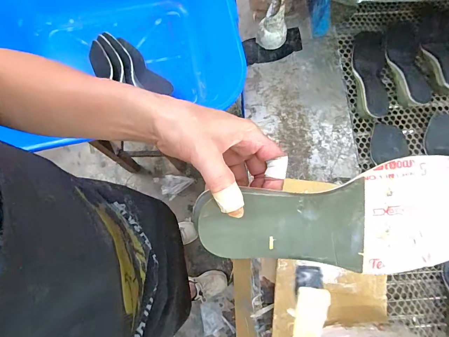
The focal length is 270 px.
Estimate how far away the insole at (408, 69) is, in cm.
64.7
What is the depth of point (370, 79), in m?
0.643
